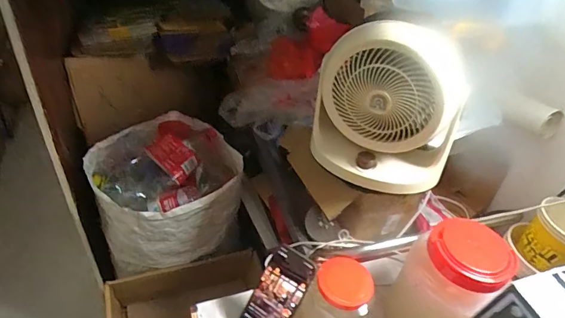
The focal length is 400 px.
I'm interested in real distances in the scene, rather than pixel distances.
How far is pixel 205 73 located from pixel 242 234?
0.533 m

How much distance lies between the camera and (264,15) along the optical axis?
119.7 centimetres

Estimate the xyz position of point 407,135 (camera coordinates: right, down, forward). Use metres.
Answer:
(0.206, -0.038, 0.667)

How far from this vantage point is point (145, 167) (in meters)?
1.032

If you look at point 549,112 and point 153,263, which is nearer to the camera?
point 549,112

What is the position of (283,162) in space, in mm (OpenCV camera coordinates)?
(2, 11, 1102)

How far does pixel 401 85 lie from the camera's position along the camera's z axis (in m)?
0.625

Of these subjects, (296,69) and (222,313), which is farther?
(296,69)

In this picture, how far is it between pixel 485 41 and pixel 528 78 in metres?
0.126

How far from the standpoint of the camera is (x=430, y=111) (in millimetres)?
640

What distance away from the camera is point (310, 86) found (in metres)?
0.934

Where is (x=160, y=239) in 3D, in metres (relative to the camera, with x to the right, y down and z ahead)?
(-0.301, 0.199, 0.990)

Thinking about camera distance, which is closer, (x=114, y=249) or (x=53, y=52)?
(x=53, y=52)

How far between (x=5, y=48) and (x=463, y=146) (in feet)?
6.650

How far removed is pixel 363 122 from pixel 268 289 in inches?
12.64

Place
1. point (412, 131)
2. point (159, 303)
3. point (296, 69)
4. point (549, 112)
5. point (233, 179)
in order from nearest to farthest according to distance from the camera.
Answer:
point (412, 131), point (549, 112), point (296, 69), point (233, 179), point (159, 303)

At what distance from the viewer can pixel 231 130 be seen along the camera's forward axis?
43.85 inches

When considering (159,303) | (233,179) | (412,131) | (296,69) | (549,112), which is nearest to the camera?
(412,131)

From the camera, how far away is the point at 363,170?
0.724 metres

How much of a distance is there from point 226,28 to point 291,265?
848 mm

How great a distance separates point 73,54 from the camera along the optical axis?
3.285 feet

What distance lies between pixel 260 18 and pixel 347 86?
678 millimetres

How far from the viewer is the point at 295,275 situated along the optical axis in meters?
0.657
